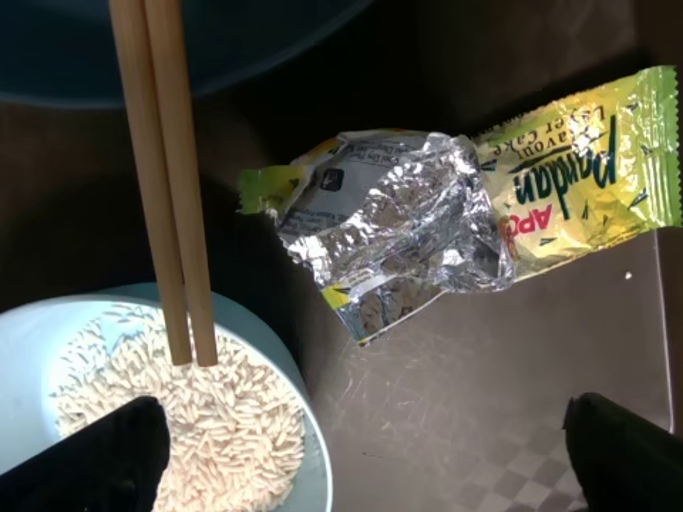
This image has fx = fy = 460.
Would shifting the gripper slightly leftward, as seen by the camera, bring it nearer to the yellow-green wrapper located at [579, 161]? no
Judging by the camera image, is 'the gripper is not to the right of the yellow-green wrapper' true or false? true
